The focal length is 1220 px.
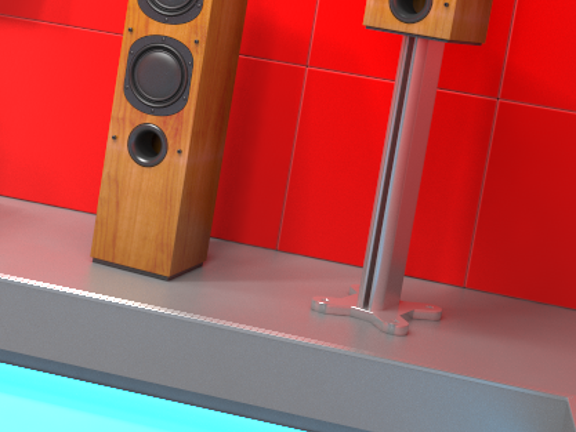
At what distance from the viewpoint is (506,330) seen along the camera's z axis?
9.48 feet

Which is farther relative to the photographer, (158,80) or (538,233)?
(538,233)

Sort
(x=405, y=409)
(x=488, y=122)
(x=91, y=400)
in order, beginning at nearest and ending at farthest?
(x=405, y=409) → (x=91, y=400) → (x=488, y=122)

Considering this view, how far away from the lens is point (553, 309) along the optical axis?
318 centimetres

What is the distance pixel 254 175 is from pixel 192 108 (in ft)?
1.93

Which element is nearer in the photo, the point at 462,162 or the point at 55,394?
the point at 55,394

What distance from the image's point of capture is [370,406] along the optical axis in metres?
2.51

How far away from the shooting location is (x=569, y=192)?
125 inches

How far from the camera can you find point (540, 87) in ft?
10.3

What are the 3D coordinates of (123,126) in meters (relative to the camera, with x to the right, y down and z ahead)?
(-0.38, -0.20, 2.78)

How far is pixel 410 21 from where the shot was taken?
2608 mm

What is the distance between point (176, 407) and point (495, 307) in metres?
0.86

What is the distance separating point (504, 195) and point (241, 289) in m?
0.78

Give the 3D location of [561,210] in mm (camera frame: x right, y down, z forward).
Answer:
(696, -17, 3181)

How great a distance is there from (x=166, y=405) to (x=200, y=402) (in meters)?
0.08

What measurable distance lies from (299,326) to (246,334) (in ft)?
0.47

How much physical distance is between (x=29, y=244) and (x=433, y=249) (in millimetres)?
1047

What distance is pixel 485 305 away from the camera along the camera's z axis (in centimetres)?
310

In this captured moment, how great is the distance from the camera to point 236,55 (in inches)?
114

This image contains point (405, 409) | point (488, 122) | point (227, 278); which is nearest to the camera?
point (405, 409)

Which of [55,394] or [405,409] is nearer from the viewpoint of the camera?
[405,409]

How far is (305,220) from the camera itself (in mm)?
3279

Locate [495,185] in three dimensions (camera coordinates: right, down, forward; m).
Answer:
(0.53, -0.08, 3.19)
